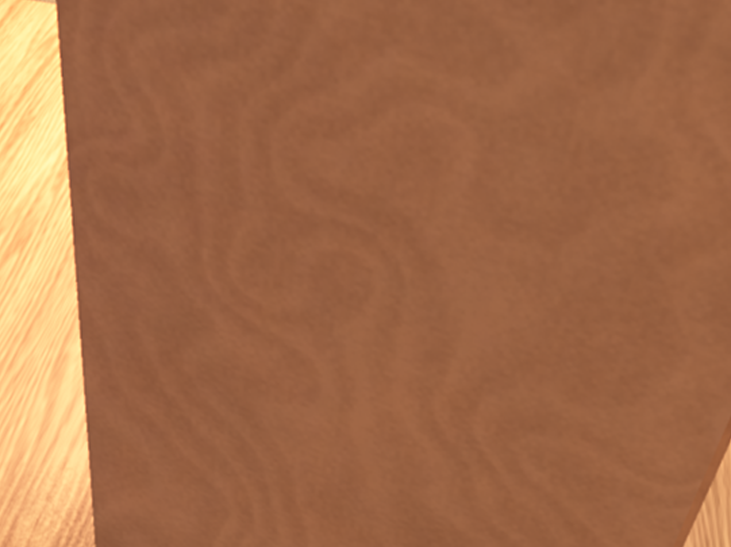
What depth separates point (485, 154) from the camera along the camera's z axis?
0.319m

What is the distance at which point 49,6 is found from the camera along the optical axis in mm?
1100

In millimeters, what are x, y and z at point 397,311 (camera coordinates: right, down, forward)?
(10, 12, 366)

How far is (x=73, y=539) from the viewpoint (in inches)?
25.62

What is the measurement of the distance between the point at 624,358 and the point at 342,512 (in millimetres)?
142

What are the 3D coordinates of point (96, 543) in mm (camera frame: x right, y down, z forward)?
(-119, 120, 519)

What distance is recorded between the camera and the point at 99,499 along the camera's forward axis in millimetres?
497

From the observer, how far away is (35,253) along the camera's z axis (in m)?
0.830

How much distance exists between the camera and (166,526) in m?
0.488

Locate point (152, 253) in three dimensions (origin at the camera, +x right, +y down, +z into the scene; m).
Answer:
(-0.072, -0.007, 0.395)

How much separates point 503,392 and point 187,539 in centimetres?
18.3

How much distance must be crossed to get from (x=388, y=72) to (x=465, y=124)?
2.5 cm

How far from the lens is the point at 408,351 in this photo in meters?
0.374

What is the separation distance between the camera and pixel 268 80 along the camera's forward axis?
1.094 ft

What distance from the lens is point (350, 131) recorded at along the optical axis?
33.3 centimetres
